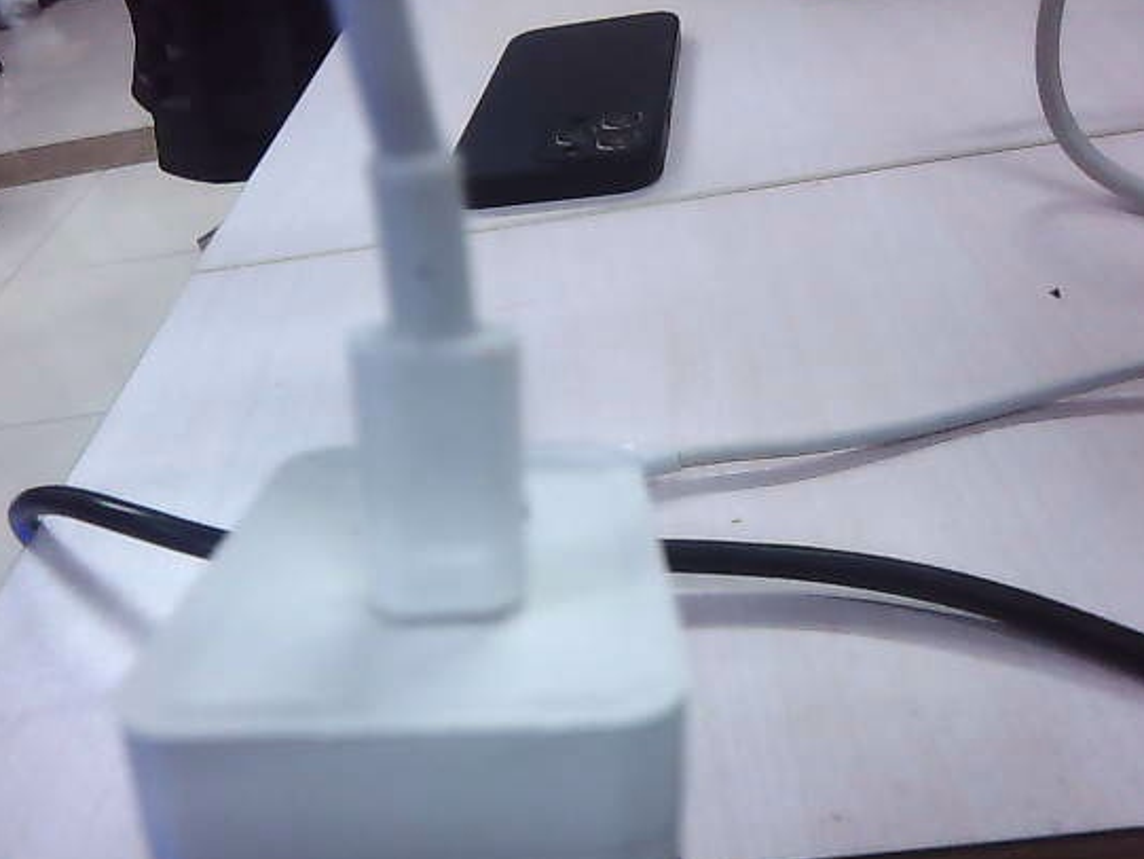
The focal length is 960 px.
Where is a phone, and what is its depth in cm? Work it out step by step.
Location: (569, 123)
Opposite edges: (471, 121), (670, 99)
Size in the image = sqrt((670 - 471)^2 + (121 - 99)^2) = 200 px
Actual size: about 8.4 cm
Depth = focal length * actual size / size in the image = 960 * 8.4 / 200 = 40.3 cm
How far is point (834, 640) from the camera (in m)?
0.196
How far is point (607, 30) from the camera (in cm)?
45.9
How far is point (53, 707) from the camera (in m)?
0.218
